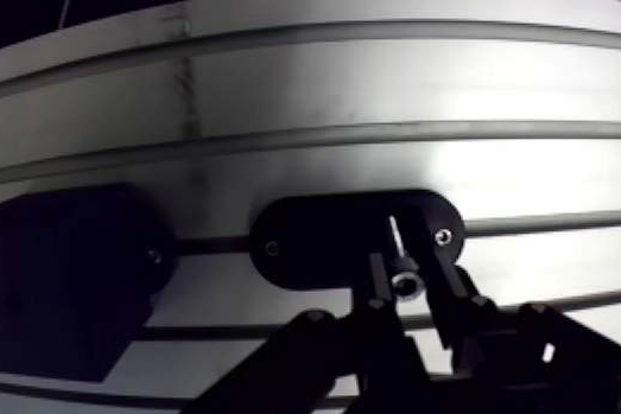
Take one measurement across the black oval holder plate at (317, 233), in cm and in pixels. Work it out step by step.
Physical span ≈ 10.4 cm
Edges: (250, 247), (464, 232)
Span in pixels = sqrt((464 - 250)^2 + (247 - 232)^2) = 215 px
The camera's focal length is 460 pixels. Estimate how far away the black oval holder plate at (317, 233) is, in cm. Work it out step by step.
Depth = focal length * physical span / span in pixels = 460 * 10.4 / 215 = 22.3 cm
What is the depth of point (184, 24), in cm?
19.6
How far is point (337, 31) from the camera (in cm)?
20.5
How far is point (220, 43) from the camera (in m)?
0.206
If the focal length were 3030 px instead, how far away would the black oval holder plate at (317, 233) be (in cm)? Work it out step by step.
Depth = focal length * physical span / span in pixels = 3030 * 10.4 / 215 = 146.6 cm
